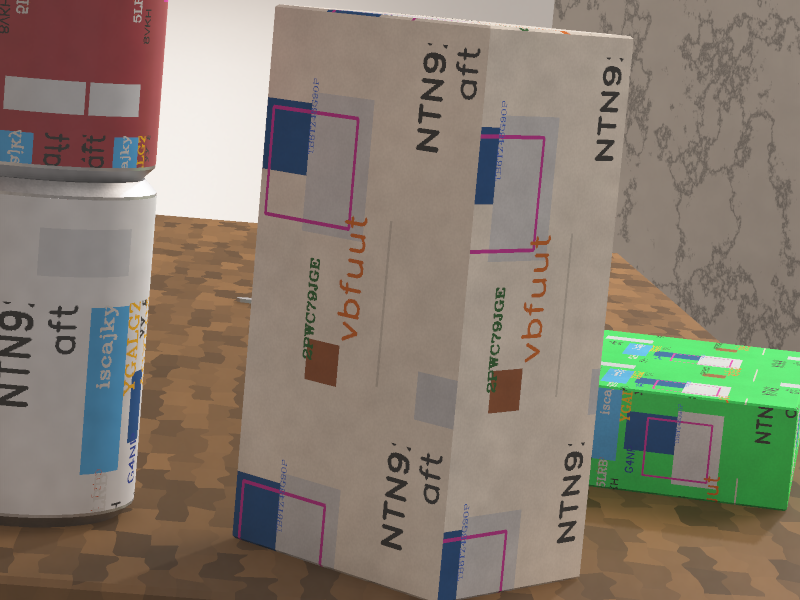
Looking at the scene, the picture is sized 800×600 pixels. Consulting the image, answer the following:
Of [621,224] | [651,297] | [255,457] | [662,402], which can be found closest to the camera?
[255,457]

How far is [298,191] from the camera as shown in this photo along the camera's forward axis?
0.733 meters

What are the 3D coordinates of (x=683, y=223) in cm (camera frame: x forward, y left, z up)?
(565.8, -67.6, 18.3)

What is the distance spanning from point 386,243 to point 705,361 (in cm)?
29.5

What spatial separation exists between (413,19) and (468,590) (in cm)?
17.0

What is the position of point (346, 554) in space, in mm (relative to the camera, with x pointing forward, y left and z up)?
(724, 16, -78)

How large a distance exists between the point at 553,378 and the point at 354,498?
71mm

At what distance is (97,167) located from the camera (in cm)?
73.7

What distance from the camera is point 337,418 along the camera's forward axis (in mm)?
724

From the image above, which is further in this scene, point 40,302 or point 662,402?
point 662,402

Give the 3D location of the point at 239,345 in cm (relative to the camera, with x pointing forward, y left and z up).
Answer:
(115.3, 7.8, -2.2)

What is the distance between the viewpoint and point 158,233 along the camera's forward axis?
1604mm

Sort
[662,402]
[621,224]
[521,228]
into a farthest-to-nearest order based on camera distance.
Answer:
[621,224], [662,402], [521,228]

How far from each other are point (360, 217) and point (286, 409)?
68mm

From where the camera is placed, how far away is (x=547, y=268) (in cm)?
71.1

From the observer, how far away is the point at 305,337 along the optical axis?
2.404ft

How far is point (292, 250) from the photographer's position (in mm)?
735

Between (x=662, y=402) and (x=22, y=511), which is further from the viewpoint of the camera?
(x=662, y=402)

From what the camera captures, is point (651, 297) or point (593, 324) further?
point (651, 297)

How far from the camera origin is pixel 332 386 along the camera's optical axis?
2.380 ft

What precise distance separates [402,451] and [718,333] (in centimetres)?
486.3

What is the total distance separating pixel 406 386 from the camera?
0.704m

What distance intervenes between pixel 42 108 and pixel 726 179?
4.853 metres
